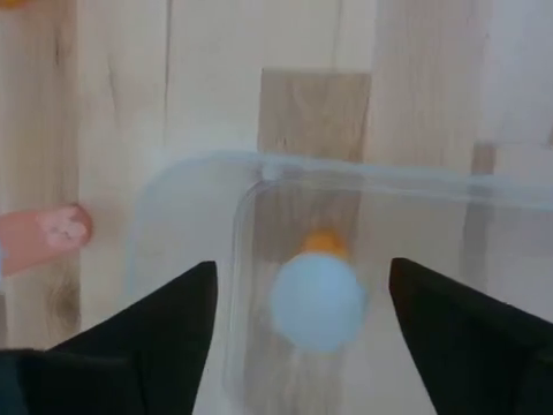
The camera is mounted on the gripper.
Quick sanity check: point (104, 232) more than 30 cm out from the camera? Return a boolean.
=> False
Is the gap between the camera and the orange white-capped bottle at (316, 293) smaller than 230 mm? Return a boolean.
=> True
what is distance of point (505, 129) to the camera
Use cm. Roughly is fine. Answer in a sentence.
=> The depth of point (505, 129) is 15 cm.
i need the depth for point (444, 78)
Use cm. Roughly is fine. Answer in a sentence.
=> The camera sees point (444, 78) at a depth of 15 cm.
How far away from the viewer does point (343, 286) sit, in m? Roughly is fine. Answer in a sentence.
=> Point (343, 286) has a depth from the camera of 0.10 m.
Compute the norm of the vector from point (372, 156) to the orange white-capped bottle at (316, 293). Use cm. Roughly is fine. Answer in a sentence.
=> The straight-line distance between point (372, 156) and the orange white-capped bottle at (316, 293) is 8 cm.
